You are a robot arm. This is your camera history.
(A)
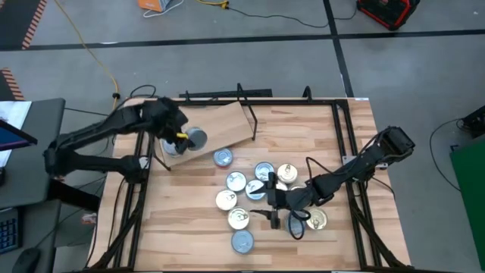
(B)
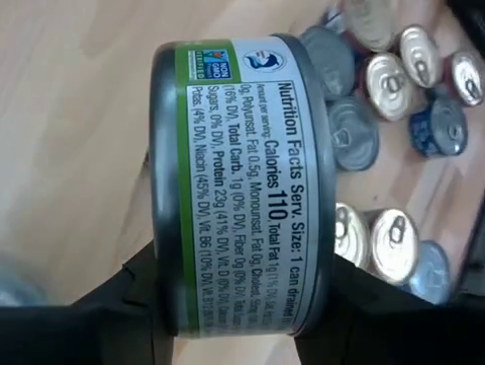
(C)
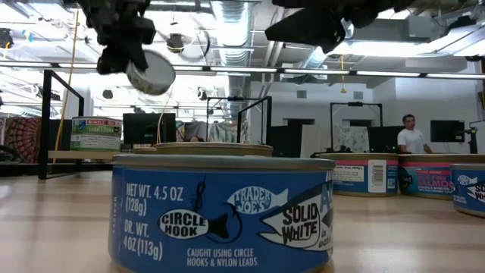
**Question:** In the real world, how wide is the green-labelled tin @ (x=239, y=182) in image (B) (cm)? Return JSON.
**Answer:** {"answer_cm": 3.7}

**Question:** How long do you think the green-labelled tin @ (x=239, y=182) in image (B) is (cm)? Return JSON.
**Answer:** {"answer_cm": 7.1}

